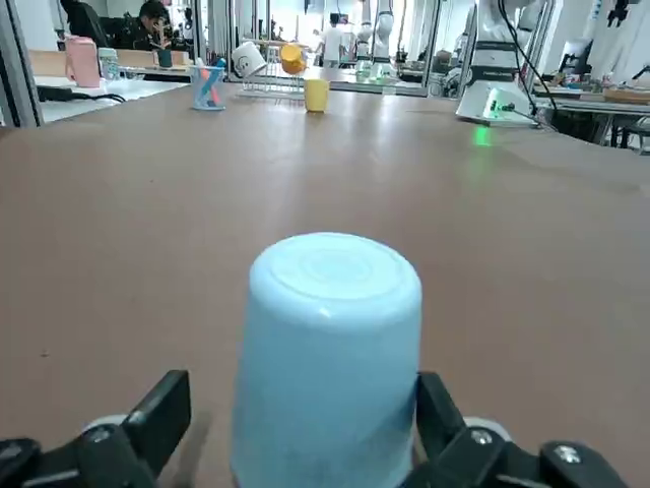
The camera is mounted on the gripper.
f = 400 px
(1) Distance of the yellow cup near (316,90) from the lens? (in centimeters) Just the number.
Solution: 106.4
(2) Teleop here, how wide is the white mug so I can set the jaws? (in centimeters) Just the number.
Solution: 9.3
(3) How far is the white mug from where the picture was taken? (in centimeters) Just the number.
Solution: 127.5
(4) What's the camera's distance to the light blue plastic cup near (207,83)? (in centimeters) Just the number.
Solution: 97.3
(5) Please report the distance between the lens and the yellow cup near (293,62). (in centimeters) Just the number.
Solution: 128.3
